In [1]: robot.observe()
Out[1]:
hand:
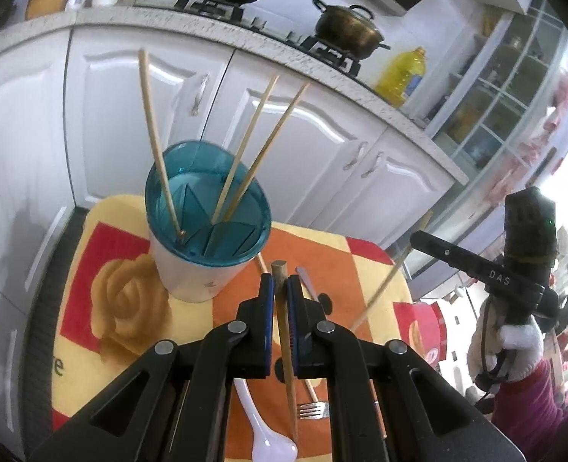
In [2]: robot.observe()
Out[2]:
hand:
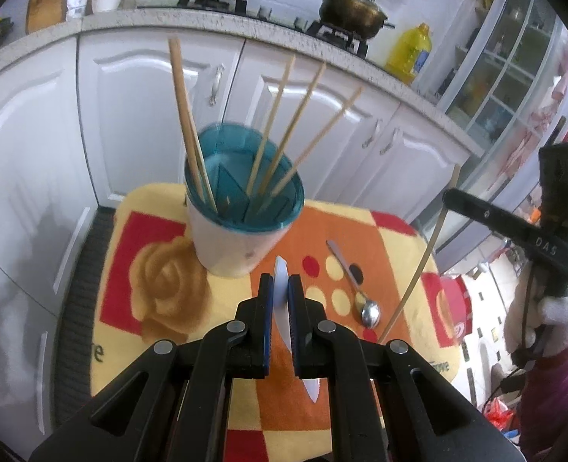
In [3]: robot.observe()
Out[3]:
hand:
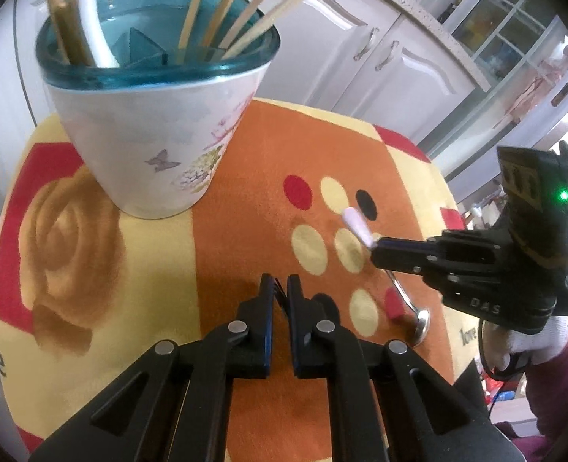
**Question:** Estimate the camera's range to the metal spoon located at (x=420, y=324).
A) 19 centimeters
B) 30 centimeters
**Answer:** A

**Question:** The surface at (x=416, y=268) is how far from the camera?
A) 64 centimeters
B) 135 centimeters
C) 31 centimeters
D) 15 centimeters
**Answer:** D

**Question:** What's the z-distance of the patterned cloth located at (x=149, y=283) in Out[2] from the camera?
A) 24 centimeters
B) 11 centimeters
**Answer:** A

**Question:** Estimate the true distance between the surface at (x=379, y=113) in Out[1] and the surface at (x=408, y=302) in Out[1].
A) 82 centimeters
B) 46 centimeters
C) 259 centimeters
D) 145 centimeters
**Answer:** B

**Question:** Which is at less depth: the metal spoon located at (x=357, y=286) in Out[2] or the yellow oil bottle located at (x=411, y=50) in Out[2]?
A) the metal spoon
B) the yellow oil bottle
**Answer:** A

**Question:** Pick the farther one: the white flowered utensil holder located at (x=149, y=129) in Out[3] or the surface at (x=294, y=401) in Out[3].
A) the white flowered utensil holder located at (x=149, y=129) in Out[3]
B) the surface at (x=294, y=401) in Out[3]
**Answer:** B

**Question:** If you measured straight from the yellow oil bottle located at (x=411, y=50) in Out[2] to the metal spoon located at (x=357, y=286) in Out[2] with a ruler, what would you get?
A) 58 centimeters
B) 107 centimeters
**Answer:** B

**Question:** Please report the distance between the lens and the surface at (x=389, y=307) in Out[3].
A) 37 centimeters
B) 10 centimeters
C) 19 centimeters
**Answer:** C

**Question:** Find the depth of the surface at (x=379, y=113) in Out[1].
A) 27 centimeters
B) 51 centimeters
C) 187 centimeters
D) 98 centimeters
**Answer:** B

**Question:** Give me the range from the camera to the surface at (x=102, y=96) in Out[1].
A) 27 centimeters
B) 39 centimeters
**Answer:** B

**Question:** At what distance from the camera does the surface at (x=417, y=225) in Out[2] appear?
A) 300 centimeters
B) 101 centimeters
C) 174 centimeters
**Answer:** B

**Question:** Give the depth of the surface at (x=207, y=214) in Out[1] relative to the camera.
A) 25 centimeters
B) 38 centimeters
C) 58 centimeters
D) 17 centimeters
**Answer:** A

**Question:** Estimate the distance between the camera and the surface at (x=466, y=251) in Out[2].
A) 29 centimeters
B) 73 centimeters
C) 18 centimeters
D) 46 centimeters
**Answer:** B

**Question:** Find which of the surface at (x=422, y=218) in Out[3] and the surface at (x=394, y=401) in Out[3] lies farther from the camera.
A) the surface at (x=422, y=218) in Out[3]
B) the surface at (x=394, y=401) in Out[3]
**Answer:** A

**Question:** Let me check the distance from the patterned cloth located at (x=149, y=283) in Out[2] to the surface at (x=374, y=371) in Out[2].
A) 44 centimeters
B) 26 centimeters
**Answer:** B

